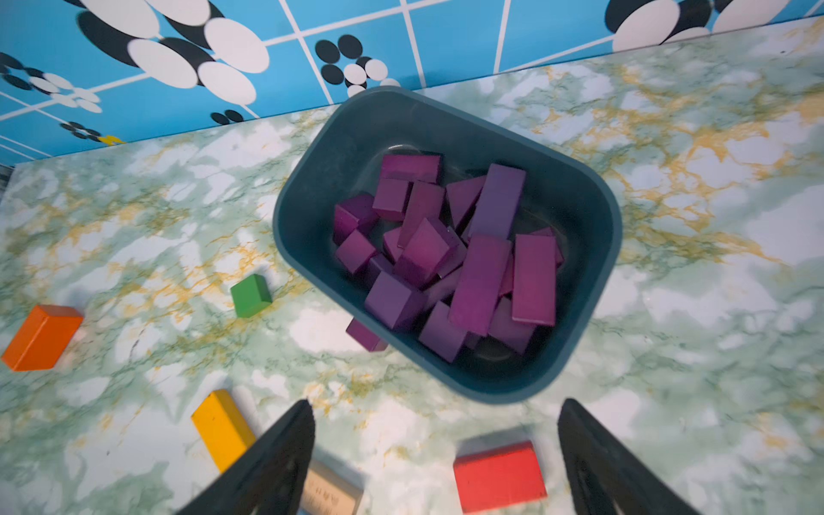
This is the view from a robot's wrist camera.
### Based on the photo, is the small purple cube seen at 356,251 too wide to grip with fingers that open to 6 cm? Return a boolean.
false

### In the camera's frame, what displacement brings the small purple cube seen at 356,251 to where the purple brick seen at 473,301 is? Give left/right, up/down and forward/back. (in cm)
right: 9.4 cm, down: 3.3 cm, back: 5.0 cm

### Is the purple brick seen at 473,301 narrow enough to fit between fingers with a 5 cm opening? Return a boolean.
true

